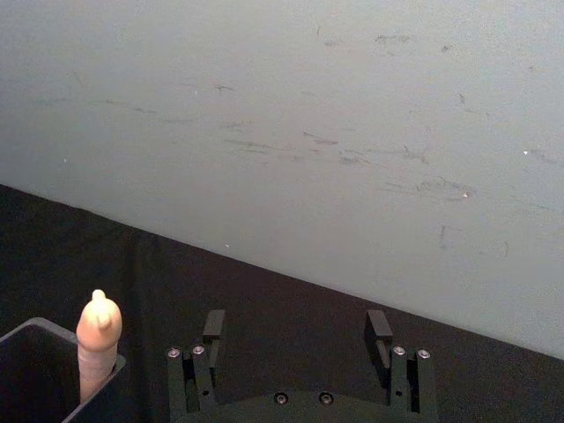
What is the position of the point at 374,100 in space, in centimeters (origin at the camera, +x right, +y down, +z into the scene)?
(9.3, -10.9, 34.0)

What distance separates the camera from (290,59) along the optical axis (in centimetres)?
35.5

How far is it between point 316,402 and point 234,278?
13.30 inches

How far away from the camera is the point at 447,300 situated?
1.289ft

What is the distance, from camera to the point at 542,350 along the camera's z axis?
0.375 metres

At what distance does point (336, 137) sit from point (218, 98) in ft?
0.475

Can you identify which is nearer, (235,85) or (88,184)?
(235,85)

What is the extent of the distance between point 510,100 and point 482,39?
0.190 ft

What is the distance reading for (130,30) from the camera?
408 millimetres

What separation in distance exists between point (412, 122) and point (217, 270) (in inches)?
11.11

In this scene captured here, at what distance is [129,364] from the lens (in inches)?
12.58

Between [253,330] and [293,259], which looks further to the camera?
[293,259]

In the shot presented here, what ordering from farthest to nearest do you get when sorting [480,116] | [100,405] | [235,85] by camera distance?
[235,85]
[480,116]
[100,405]

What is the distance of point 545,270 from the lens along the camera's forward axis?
34.4 centimetres

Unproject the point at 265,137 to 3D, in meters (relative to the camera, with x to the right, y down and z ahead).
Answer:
(-0.017, -0.085, 0.398)

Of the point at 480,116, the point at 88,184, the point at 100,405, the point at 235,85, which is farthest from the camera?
the point at 88,184

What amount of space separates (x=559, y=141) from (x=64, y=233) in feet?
1.906

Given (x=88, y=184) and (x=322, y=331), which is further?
(x=88, y=184)

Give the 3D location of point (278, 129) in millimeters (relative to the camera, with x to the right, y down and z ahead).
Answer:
(-1, -92, 389)

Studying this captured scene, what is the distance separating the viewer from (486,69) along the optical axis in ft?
0.977

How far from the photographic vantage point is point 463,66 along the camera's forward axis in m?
0.303

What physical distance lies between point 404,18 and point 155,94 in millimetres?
294

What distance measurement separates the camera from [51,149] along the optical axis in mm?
533
